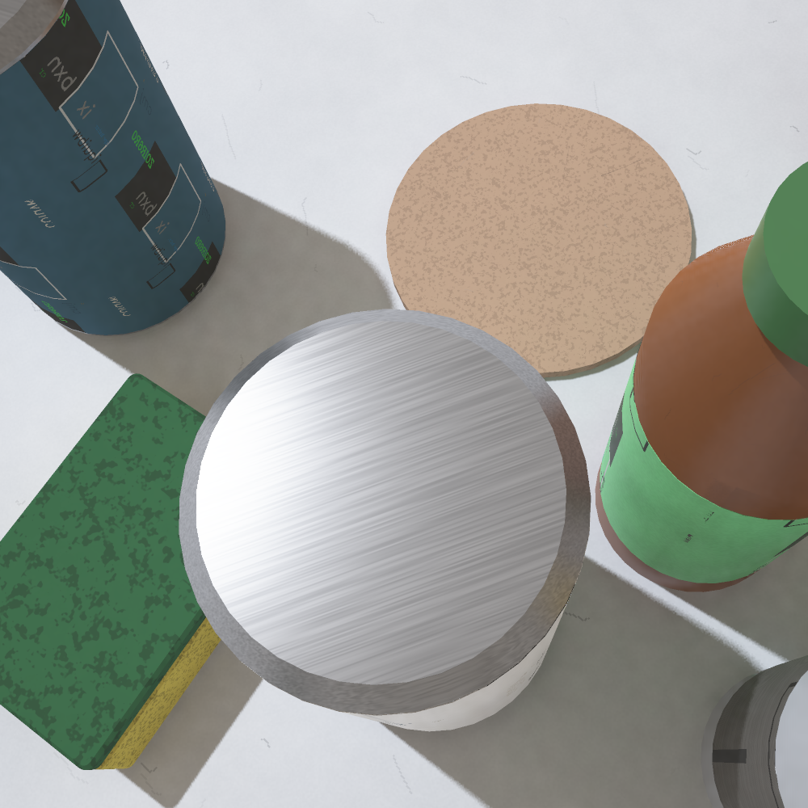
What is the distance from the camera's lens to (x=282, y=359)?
0.537ft

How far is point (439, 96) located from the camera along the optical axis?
0.32 meters

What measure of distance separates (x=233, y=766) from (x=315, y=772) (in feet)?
0.07

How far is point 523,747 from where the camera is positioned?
0.26 meters

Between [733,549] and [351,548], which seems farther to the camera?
[733,549]

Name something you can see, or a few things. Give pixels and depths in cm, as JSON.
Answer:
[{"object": "can", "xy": [388, 518], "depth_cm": 15.3}, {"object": "coaster", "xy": [540, 233], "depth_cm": 29.9}]

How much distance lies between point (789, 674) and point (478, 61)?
0.22 meters

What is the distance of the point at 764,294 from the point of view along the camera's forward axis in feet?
0.46

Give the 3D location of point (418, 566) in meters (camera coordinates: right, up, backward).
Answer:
(0.002, -0.025, -0.150)

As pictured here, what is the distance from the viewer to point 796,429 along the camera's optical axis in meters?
0.16

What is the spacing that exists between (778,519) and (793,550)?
0.09 m

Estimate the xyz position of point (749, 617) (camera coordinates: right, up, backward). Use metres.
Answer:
(0.090, -0.056, -0.260)

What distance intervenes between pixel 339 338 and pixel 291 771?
14.3cm

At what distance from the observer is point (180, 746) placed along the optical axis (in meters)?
0.26

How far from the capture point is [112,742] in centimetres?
23.8

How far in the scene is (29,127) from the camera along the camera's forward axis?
210mm

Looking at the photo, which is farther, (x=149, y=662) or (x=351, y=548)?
(x=149, y=662)

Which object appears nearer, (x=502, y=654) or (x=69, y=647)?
(x=502, y=654)
